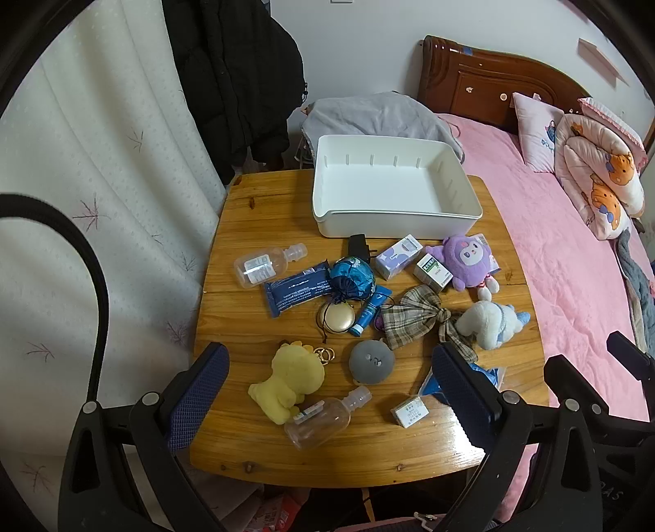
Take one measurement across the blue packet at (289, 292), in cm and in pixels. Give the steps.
Real size ≈ 10.7 cm
Opposite edges: (267, 301), (329, 278)
Apparent size = √((329 - 267)² + (301 - 278)²) = 66 px
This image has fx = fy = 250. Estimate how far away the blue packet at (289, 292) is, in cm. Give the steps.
Distance from the camera = focal length · real size / apparent size = 250 · 10.7 / 66 = 40.5 cm
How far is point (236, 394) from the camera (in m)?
0.35
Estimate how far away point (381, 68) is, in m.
0.82
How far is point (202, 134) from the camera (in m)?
0.50
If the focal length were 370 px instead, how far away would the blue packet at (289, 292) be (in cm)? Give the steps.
Distance from the camera = focal length · real size / apparent size = 370 · 10.7 / 66 = 60.0 cm
